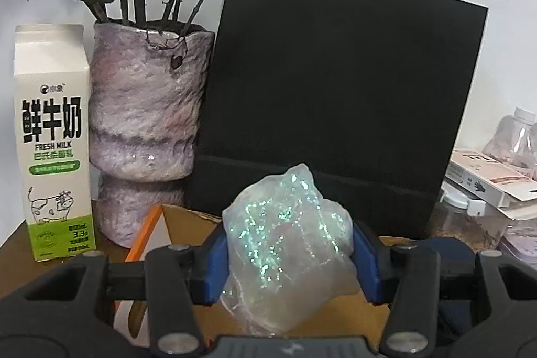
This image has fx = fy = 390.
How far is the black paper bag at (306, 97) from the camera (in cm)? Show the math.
Physical size ≈ 24.6 cm
Opposite edges: (209, 75), (457, 131)
Size in pixels = √((457 - 209)² + (131 - 75)²) = 254 px
Depth = focal length × physical size / size in pixels = 390 × 24.6 / 254 = 37.8 cm
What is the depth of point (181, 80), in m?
0.345
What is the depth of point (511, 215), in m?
0.363
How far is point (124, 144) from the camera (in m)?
0.341
